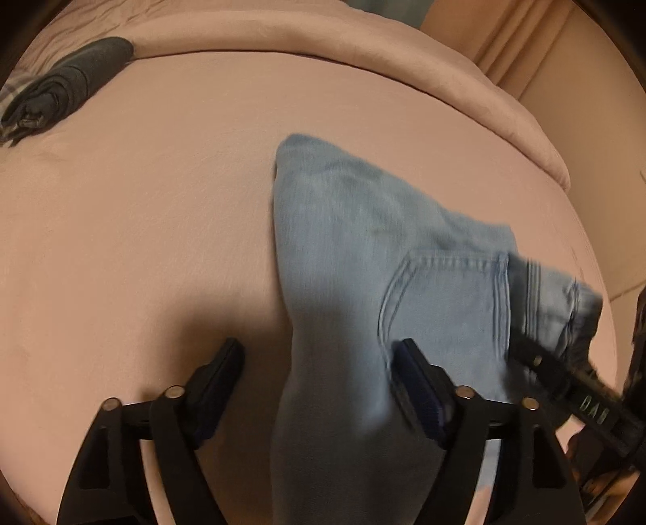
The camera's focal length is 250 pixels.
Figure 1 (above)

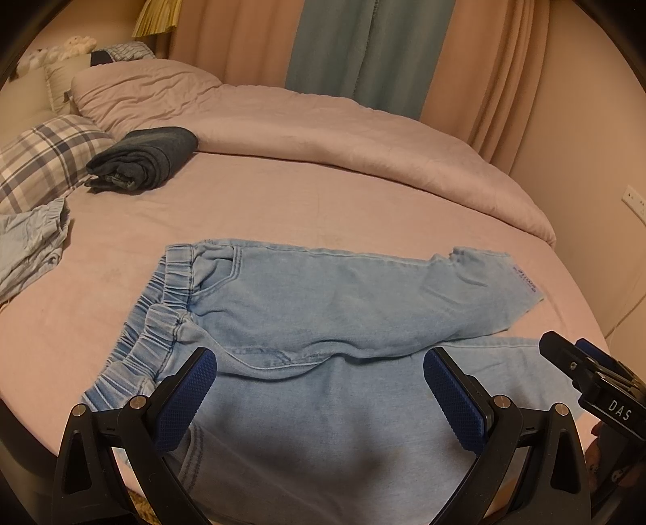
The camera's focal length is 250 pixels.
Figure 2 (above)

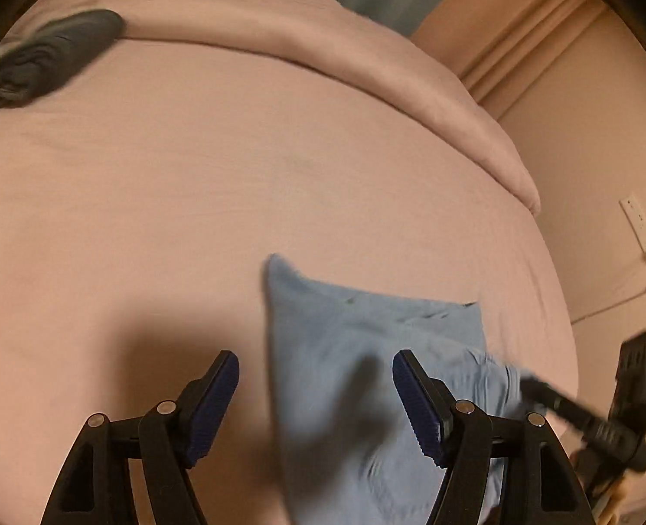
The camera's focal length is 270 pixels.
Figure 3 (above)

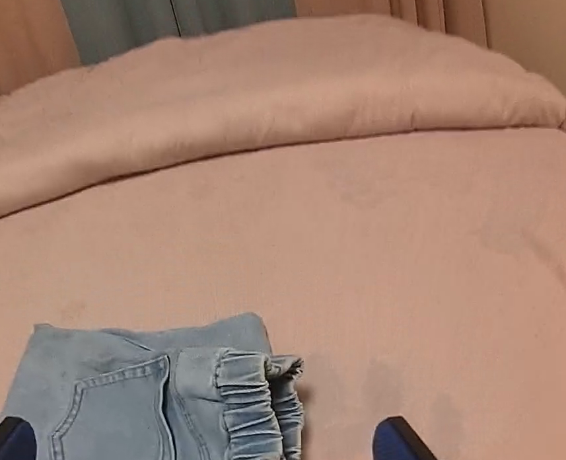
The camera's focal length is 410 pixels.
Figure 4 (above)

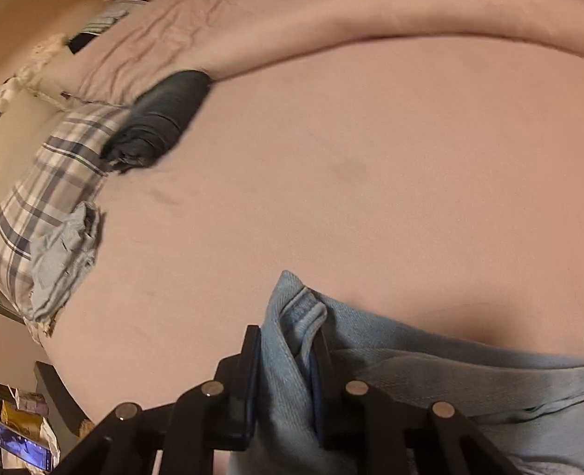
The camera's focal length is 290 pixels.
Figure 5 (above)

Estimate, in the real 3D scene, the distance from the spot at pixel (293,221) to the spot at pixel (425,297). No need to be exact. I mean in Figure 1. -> roughly 88 millimeters
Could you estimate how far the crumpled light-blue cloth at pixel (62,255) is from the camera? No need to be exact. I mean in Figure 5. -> roughly 378 millimeters
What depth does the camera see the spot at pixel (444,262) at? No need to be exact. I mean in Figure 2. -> roughly 358 millimeters
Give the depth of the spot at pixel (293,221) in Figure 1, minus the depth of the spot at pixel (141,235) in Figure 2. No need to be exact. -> -164 millimeters
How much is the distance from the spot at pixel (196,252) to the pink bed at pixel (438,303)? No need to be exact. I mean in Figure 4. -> roughly 255 millimeters
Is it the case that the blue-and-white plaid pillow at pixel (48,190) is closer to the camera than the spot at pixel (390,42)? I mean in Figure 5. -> nope
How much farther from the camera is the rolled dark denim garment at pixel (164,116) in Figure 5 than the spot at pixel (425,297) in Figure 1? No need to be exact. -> 316 millimeters
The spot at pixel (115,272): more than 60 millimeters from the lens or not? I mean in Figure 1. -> yep
